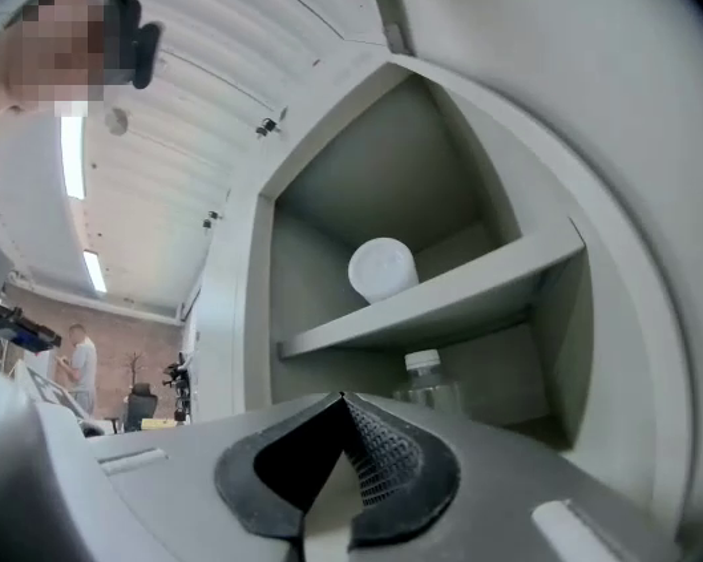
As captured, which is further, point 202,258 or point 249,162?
point 202,258

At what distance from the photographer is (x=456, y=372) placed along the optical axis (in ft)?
1.238

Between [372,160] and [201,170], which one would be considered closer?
[372,160]

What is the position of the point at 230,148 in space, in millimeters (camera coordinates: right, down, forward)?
(-998, -1127, 1359)

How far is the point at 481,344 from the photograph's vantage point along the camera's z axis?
359mm

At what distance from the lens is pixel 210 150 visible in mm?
1310

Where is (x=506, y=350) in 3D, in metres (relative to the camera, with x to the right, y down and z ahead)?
(0.305, 0.131, 0.325)

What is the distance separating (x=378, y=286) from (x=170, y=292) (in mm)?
4331

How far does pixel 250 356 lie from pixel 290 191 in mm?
235

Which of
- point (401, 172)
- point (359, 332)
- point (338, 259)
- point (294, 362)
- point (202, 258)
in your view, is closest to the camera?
point (359, 332)

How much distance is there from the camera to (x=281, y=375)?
21.7cm

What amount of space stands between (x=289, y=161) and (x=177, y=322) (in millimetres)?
4658

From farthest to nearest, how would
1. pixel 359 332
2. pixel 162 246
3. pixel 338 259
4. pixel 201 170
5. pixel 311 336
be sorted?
pixel 162 246 → pixel 201 170 → pixel 338 259 → pixel 311 336 → pixel 359 332

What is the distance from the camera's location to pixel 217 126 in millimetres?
1169

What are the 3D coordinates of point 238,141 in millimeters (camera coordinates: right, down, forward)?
(-913, -1158, 1334)

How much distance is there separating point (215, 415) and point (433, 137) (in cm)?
47.8

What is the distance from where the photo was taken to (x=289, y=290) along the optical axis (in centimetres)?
27.6

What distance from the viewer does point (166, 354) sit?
115.79 inches

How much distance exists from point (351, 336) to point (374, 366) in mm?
198

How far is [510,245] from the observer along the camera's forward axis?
10.1cm

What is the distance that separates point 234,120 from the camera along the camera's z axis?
1176 mm

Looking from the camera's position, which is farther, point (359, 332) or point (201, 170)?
point (201, 170)

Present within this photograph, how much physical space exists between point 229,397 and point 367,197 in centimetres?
34.0
